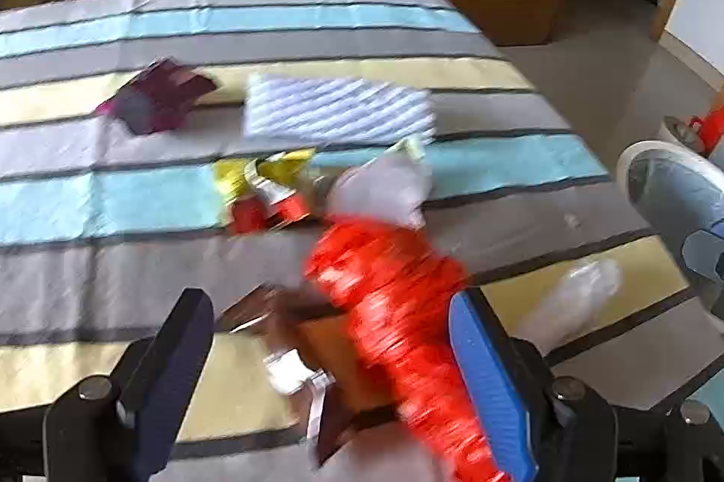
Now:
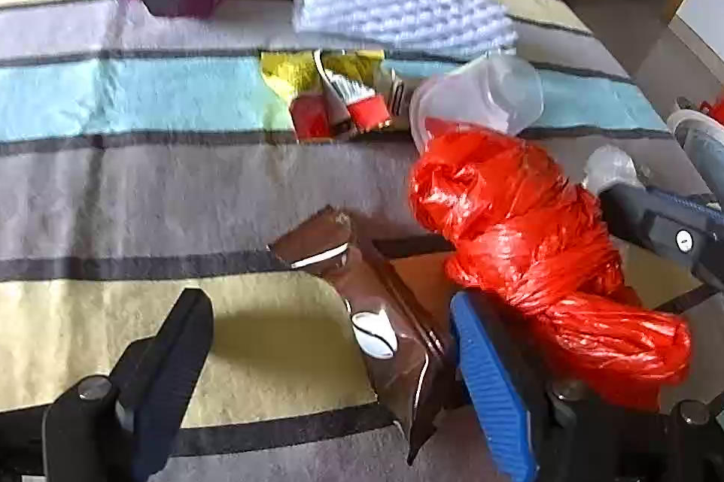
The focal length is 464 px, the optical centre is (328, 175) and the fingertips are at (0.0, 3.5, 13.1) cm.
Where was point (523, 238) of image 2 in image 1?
[384, 305]
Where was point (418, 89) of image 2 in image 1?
[335, 183]
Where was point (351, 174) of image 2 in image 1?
[281, 257]
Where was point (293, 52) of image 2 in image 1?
[240, 157]
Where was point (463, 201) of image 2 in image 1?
[343, 278]
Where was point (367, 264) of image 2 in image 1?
[285, 326]
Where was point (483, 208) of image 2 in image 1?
[356, 283]
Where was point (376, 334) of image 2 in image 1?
[284, 377]
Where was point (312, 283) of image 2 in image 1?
[246, 341]
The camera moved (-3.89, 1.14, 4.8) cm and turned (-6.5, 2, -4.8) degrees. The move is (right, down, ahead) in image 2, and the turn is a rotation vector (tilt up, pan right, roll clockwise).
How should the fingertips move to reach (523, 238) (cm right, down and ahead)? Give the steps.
Same point in image 1: (384, 305)
Lens distortion: small
Corrected for the turn = (384, 305) rotated by (6.5, -2, 4.8) degrees = (358, 253)
Shift in x = 358 − 523 = -165 px
Pixels from centre = 358 − 328 = 30 px
Depth = (focal length × move right − pixels from centre × move ahead) / shift = (464 × (-3.89) − 30 × 4.8) / (-165) = (-1804.96 − 144) / (-165) = -1948.96 / (-165) = 11.8 cm
Right of the camera ≈ 5.3 cm
Down from the camera ≈ 1.7 cm
From the fingertips = (right, down, depth) − fingertips = (5.3, 1.7, 11.8) − (0.0, 3.5, 13.1) = (5.3, -1.8, -1.3) cm
If I closed now, would that point be between the fingertips? no
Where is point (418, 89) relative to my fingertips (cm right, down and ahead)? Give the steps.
Same point in image 1: (335, 183)
Lens distortion: small
Corrected for the turn = (335, 183) rotated by (6.5, -2, 4.8) degrees = (320, 130)
Shift in x = 320 − 418 = -98 px
Pixels from centre = 320 − 328 = -8 px
Depth = (focal length × move right − pixels from centre × move ahead) / shift = (464 × (-3.89) − (-8) × 4.8) / (-98) = (-1804.96 − (-38.4)) / (-98) = -1766.56 / (-98) = 18.0 cm
Right of the camera = (x − centre x) × depth / focal length = (418 − 328) × 18.0 / 464 = 3.5 cm
Down from the camera = (y − centre y) × depth / focal length = (89 − 175) × 18.0 / 464 = -3.3 cm
From the fingertips = (right, down, depth) − fingertips = (3.5, -3.3, 18.0) − (0.0, 3.5, 13.1) = (3.5, -6.8, 4.9) cm
If I closed now, would that point be between the fingertips? no
